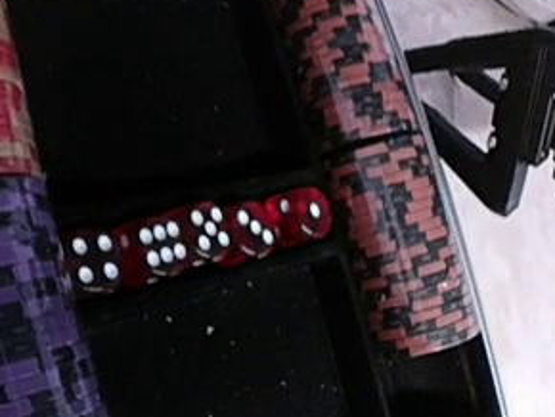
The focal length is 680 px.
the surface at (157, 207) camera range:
17cm
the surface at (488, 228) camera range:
33cm
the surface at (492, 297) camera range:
31cm
